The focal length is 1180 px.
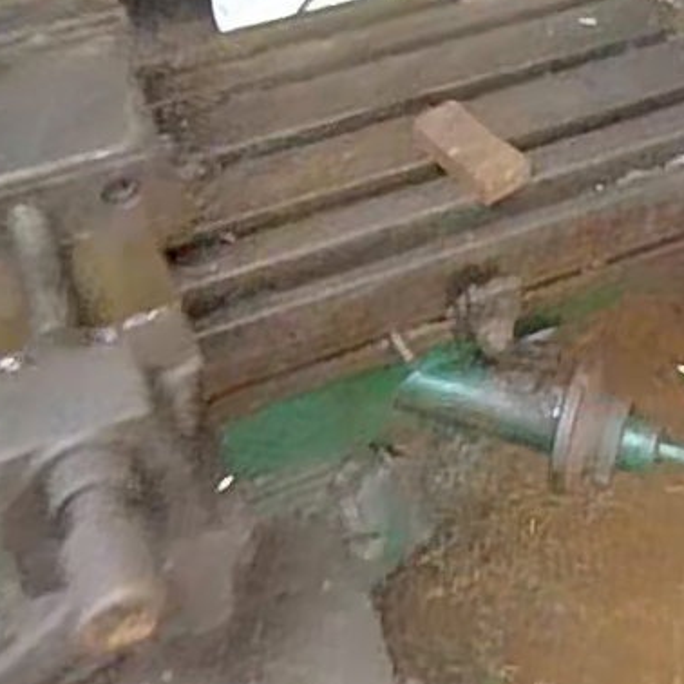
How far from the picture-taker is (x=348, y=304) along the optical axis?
0.65m

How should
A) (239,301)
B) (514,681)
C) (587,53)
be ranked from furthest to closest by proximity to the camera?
(514,681) > (587,53) > (239,301)

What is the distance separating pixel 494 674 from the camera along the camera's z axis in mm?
1552

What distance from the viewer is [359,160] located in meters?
0.71

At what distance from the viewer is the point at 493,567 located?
1666 mm

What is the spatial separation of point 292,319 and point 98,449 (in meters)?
0.20

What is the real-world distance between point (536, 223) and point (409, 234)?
0.07 meters

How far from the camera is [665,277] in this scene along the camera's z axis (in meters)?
1.82

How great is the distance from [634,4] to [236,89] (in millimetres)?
277

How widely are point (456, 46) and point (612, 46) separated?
0.350 feet

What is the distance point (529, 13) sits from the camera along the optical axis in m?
0.79

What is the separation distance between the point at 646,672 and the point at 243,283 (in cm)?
107.1

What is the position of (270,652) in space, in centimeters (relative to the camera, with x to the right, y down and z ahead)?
(-3.8, 17.3, 68.8)

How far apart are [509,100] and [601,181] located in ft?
0.29

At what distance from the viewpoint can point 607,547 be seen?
5.319ft

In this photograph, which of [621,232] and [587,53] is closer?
[621,232]

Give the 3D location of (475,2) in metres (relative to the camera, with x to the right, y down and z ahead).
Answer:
(0.092, -0.237, 0.800)

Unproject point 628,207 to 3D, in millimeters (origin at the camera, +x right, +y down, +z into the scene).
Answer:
(171, -80, 684)

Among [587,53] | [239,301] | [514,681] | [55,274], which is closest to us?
[55,274]

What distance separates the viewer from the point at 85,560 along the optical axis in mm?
431

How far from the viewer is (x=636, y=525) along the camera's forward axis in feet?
5.29

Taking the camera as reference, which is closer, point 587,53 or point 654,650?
point 587,53
